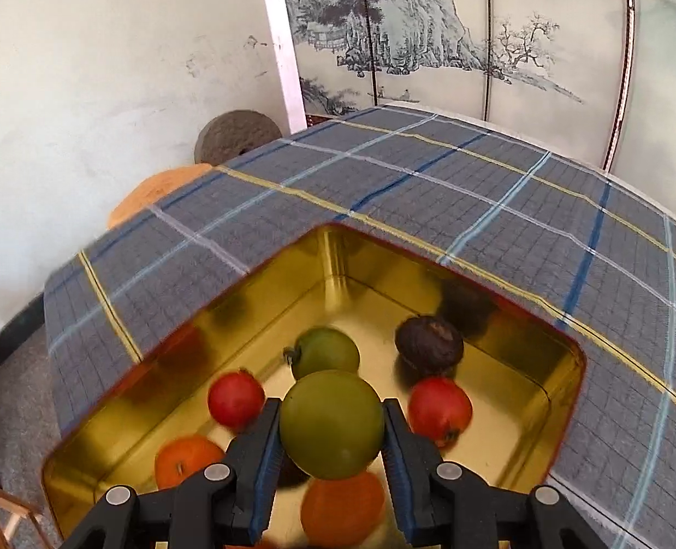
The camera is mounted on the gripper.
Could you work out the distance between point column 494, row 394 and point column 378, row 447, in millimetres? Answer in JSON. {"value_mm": 105}
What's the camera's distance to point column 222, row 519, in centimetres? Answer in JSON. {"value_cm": 5.6}
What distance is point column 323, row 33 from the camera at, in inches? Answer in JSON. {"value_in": 47.4}
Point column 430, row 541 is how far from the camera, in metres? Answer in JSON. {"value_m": 0.055}
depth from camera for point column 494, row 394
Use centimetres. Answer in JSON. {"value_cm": 16.4}
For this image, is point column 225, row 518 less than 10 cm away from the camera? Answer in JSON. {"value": true}
